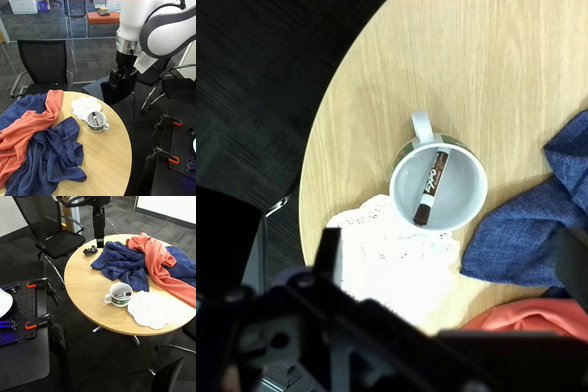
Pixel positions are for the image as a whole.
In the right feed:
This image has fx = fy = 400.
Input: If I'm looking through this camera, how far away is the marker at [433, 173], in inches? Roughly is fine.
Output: 20 in
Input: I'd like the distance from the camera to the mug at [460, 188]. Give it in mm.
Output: 554 mm
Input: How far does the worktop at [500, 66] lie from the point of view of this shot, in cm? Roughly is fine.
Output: 52 cm
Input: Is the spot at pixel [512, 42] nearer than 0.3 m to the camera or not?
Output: no
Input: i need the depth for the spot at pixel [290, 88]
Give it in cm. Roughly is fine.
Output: 122 cm
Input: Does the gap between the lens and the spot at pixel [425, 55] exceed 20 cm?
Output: yes
